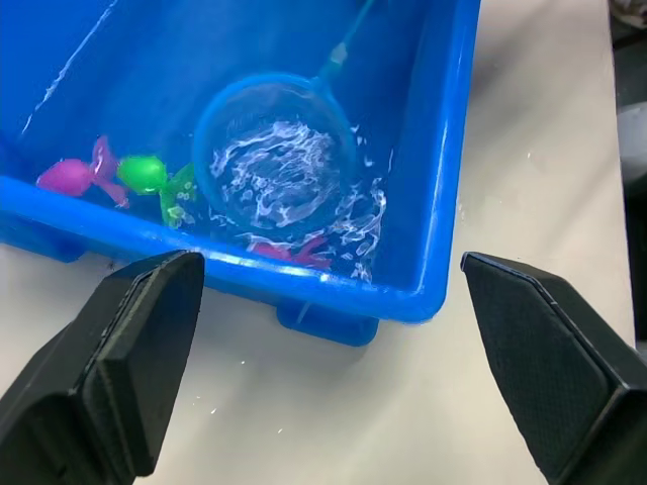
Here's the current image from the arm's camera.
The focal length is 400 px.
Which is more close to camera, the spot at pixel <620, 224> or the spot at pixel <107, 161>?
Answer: the spot at pixel <107, 161>
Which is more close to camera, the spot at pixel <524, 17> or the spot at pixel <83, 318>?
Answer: the spot at pixel <83, 318>
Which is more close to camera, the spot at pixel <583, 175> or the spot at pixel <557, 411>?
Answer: the spot at pixel <557, 411>
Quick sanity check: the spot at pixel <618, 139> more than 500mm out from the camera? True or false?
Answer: false
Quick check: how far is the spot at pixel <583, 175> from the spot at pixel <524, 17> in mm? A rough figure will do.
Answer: 154mm
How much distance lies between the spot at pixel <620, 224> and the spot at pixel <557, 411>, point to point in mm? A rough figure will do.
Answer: 231mm
